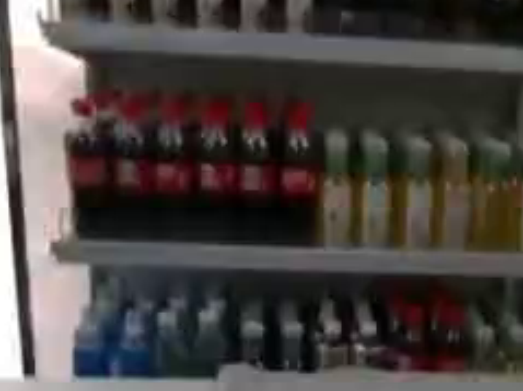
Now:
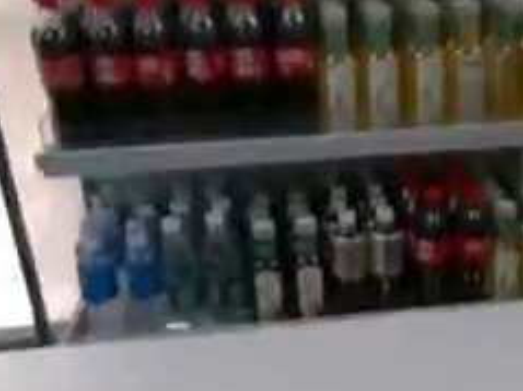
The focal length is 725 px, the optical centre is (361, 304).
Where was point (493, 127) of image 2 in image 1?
[474, 256]
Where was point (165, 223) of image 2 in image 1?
[162, 316]
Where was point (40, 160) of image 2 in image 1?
[55, 247]
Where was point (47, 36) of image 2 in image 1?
[79, 139]
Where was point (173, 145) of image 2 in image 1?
[178, 244]
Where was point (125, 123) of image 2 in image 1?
[138, 221]
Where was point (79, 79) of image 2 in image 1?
[102, 178]
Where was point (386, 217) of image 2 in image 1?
[369, 331]
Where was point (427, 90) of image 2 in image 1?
[416, 218]
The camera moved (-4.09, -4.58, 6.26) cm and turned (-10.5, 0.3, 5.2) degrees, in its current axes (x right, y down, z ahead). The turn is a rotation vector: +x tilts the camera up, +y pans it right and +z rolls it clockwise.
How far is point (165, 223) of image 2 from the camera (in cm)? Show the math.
Match in image 1: (162, 316)
Lens distortion: small
Without the rotation = (162, 316) rotated by (10.5, -0.3, -5.2) degrees = (151, 201)
Parallax in y = 201 − 223 = -22 px
Pixels from centre = 201 − 304 = -103 px
Depth = (focal length × move down − pixels from centre × move ahead) / parallax = (725 × (-4.58) − (-103) × 6.26) / (-22) = (-3320.5 − (-644.78)) / (-22) = -2675.72 / (-22) = 121.6 cm
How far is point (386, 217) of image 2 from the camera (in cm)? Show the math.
Match in image 1: (369, 331)
Lens distortion: small
Without the rotation = (369, 331) rotated by (10.5, -0.3, -5.2) degrees = (362, 197)
Parallax in x = 362 − 386 = -24 px
Pixels from centre = 362 − 361 = 1 px
Depth = (focal length × move right − pixels from centre × move ahead) / parallax = (725 × (-4.09) − 1 × 6.26) / (-24) = (-2965.25 − 6.26) / (-24) = -2971.51 / (-24) = 123.8 cm
